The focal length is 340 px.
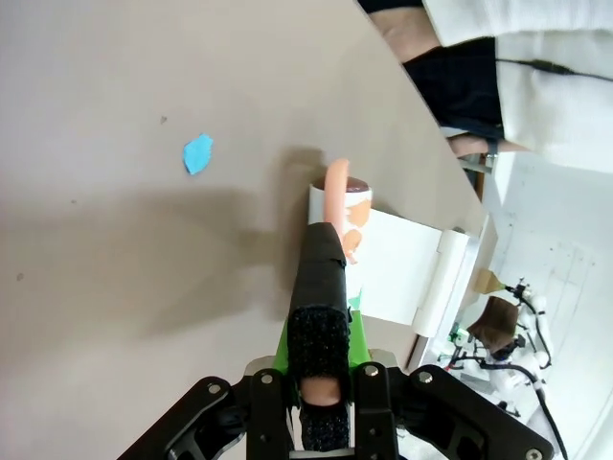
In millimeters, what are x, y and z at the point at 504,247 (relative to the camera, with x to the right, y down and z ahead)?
(2113, -4, 3427)

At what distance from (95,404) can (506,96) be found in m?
0.596

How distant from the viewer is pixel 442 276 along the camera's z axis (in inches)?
12.38

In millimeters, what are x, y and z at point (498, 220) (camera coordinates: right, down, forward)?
(2080, -305, 3495)

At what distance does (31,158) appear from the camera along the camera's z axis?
0.098m

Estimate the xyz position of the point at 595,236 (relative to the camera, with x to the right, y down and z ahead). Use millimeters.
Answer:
(2982, -126, 2796)

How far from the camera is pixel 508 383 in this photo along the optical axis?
100.9 cm

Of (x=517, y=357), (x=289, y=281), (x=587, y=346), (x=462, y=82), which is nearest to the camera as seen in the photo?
(x=289, y=281)

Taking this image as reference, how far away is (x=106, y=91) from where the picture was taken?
0.375ft

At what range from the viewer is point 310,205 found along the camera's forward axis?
0.793 feet

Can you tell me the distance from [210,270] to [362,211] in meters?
0.109

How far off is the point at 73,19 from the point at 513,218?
403.5cm

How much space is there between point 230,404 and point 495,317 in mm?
996

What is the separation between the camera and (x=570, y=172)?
2994 millimetres

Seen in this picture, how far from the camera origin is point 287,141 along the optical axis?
0.696ft

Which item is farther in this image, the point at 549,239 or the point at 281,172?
the point at 549,239

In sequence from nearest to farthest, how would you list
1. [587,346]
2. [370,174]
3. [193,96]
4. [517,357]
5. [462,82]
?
[193,96]
[370,174]
[462,82]
[517,357]
[587,346]

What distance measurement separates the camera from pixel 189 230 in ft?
0.569

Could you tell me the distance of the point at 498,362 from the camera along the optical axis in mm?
1002

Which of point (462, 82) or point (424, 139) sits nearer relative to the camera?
point (424, 139)

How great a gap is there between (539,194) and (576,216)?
0.489 metres

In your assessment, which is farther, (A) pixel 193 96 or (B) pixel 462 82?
(B) pixel 462 82

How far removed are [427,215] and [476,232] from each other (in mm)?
568
